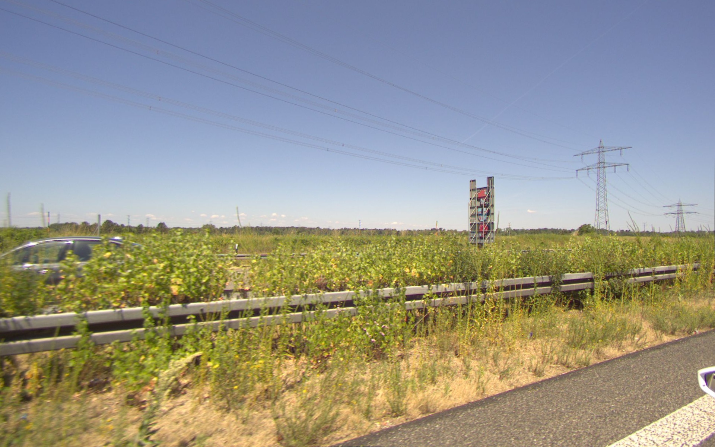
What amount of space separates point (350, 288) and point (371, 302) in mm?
352

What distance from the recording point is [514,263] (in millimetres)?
6093

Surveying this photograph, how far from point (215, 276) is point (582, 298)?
6555 millimetres

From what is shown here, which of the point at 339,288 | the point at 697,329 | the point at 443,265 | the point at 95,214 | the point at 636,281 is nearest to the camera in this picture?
the point at 339,288

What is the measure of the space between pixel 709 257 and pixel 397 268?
34.5 feet

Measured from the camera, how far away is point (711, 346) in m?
4.88

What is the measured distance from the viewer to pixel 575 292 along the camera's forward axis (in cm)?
712

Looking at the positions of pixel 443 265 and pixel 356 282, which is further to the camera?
pixel 443 265

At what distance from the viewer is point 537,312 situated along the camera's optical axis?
536 centimetres

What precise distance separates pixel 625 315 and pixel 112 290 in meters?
6.58

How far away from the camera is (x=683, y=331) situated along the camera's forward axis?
568 centimetres

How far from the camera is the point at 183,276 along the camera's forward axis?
11.6 feet

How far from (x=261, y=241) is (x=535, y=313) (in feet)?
76.0

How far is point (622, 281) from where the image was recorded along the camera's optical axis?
25.2ft

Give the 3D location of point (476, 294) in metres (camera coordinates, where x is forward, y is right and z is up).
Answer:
(4.60, 1.45, -0.83)

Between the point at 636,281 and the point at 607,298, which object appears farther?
the point at 636,281

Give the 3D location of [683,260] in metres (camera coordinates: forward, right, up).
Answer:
(9.17, 8.08, -0.83)

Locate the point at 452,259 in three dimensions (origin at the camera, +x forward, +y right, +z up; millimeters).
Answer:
(5328, 1341, -461)

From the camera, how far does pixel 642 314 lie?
6.35 m

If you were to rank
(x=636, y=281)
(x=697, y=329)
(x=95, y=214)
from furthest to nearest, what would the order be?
1. (x=95, y=214)
2. (x=636, y=281)
3. (x=697, y=329)

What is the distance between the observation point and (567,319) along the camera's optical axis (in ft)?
17.2

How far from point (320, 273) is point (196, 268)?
1.43 metres

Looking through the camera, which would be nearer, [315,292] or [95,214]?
[315,292]
